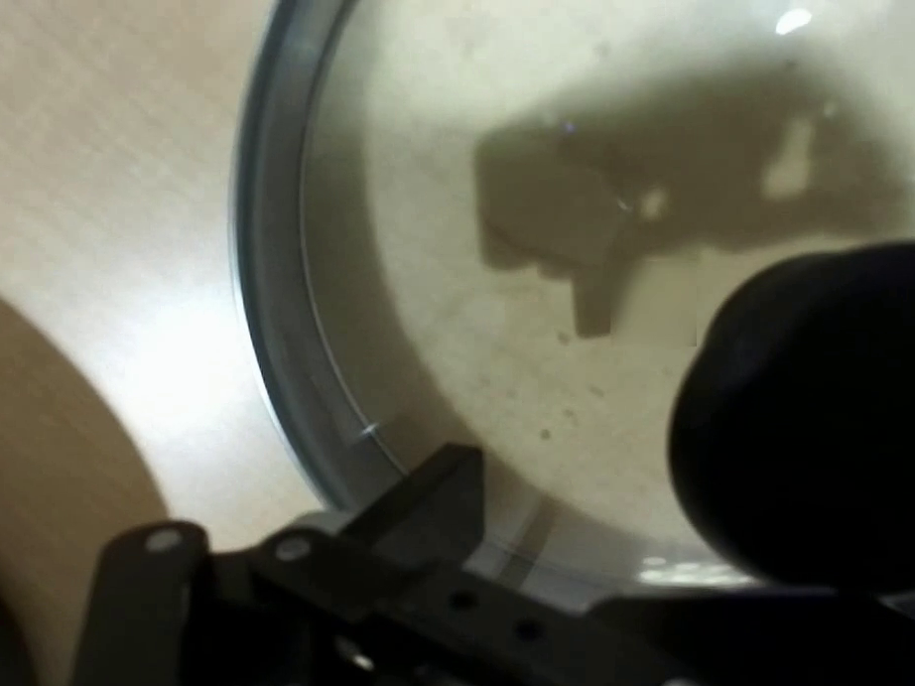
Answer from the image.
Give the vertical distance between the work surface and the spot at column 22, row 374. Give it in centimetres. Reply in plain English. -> Its height is 0.0 centimetres.
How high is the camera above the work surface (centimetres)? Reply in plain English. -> It's 16.8 centimetres up.
